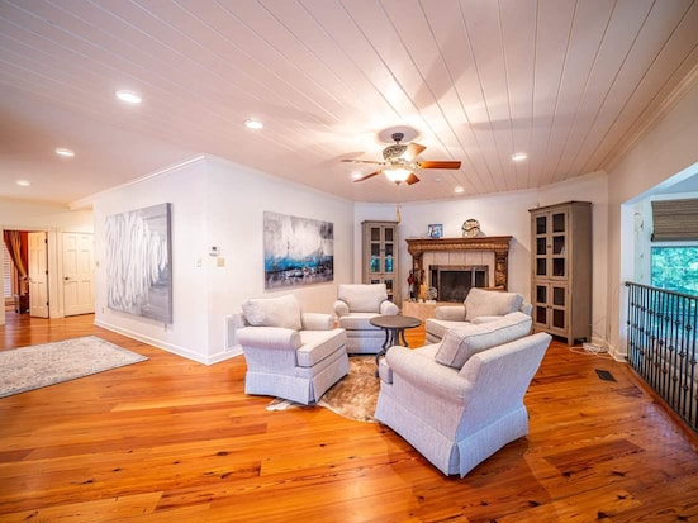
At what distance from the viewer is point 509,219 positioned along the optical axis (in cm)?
527

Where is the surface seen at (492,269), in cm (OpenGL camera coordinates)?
(272, -14, -541)

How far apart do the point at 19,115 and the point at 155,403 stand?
271 centimetres

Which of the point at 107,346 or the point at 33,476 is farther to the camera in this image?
the point at 107,346

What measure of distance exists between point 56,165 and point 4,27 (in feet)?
9.67

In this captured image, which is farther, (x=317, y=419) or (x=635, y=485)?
(x=317, y=419)

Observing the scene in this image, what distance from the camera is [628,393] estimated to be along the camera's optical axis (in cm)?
267

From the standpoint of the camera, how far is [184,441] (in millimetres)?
2092

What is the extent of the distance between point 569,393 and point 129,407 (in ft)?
13.1

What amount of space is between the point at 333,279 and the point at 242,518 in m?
4.24

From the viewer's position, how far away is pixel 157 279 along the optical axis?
400 cm

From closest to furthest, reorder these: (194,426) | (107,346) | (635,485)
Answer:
(635,485) → (194,426) → (107,346)

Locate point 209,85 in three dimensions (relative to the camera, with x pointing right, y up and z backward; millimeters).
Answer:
(-957, 1218, -2019)

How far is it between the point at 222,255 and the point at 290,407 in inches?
81.4

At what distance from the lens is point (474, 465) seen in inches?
68.9

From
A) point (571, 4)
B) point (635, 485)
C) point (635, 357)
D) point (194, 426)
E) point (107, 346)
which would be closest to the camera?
point (571, 4)

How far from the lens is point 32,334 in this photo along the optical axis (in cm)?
496

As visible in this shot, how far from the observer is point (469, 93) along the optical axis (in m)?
2.06

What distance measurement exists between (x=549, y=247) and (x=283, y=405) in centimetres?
433

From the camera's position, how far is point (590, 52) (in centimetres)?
163

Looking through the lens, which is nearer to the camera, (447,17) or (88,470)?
(447,17)

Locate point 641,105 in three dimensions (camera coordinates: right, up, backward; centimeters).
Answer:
(231, 123, -222)

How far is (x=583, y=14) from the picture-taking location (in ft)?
4.55
